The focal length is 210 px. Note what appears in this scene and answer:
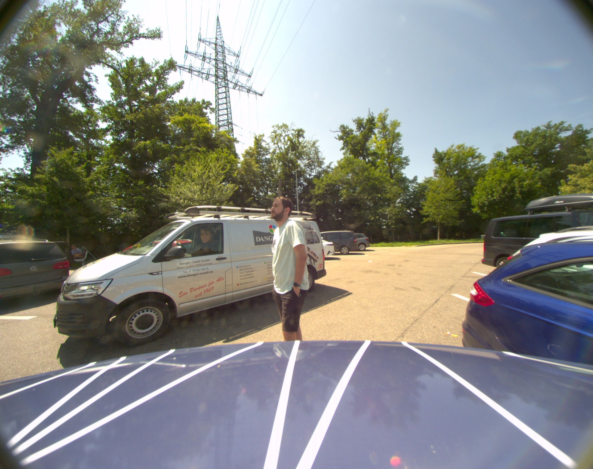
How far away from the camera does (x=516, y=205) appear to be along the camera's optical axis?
2316 centimetres

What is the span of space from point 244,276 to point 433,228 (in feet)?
128

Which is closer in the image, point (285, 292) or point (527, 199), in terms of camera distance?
point (285, 292)

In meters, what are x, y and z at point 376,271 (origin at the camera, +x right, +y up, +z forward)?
(3.36, -1.46, 8.92)

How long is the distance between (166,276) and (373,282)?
6.00 meters

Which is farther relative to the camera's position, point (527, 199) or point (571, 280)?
point (527, 199)

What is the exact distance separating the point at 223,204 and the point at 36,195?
31.9ft

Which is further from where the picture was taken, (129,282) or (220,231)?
(220,231)

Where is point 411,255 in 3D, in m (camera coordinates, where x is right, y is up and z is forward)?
(7.84, -1.27, 14.38)

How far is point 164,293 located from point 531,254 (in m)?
6.12

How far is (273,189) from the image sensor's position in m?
29.4

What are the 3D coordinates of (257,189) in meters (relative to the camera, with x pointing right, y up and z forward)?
(-5.12, 5.90, 26.20)

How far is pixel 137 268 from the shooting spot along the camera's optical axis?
3.00 metres

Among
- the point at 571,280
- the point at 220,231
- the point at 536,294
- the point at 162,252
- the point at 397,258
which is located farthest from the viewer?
the point at 397,258

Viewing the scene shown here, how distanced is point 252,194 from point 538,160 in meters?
62.6

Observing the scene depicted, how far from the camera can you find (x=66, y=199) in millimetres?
11608

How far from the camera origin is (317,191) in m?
27.2

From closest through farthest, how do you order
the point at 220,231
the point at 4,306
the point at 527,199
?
the point at 220,231
the point at 4,306
the point at 527,199

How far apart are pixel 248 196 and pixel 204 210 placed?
9.52 meters

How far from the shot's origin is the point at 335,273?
28.5 ft

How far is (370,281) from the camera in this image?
7043 mm

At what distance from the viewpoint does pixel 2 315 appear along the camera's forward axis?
4866 mm

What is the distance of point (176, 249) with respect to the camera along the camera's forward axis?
3.41m
